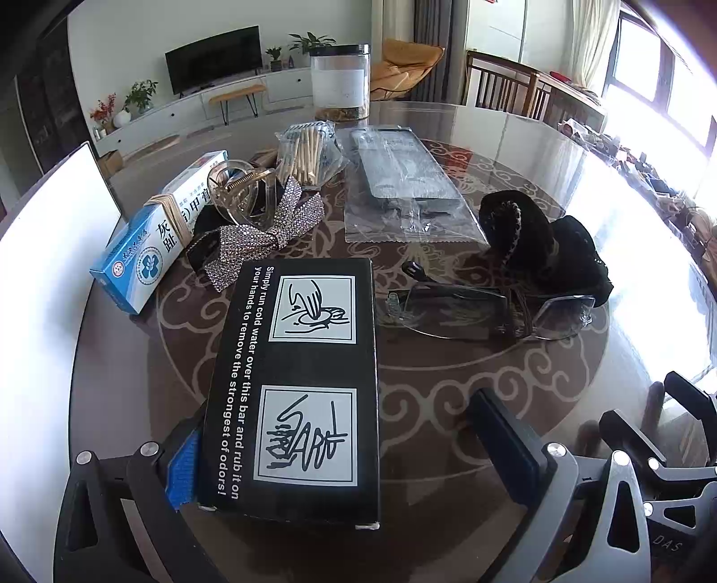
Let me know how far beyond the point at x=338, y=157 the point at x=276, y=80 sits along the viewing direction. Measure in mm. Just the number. 1585
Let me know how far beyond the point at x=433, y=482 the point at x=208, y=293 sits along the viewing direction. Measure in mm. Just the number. 55
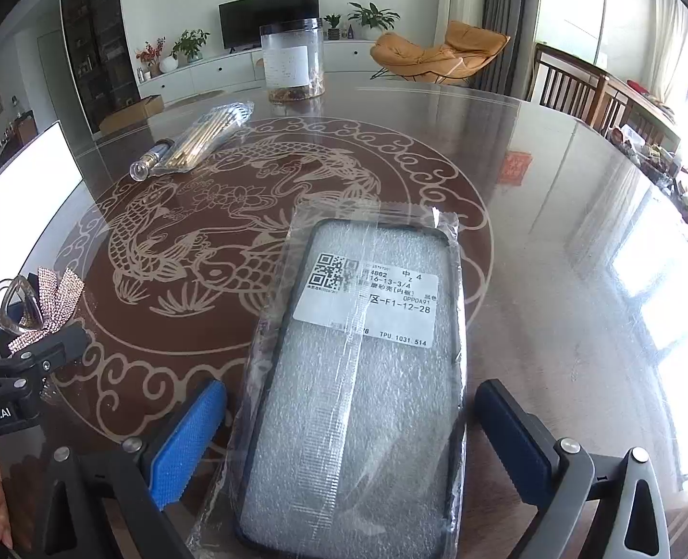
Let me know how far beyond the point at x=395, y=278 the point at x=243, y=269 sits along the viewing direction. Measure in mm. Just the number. 33
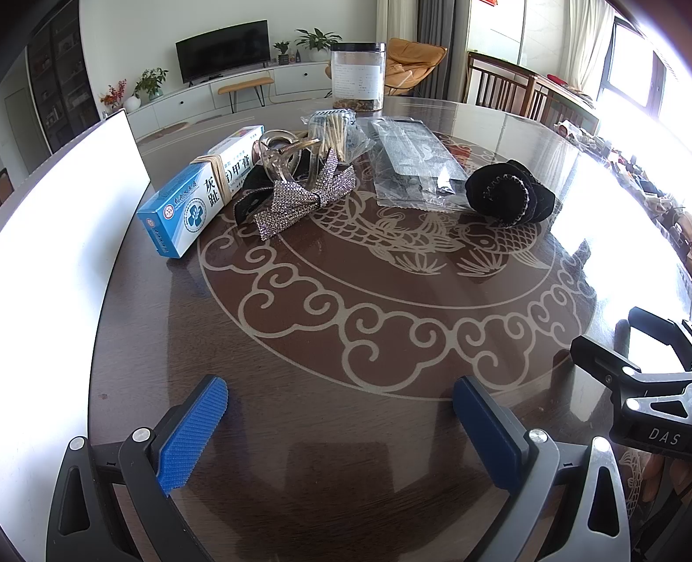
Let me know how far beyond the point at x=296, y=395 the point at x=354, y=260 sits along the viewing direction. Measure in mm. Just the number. 50
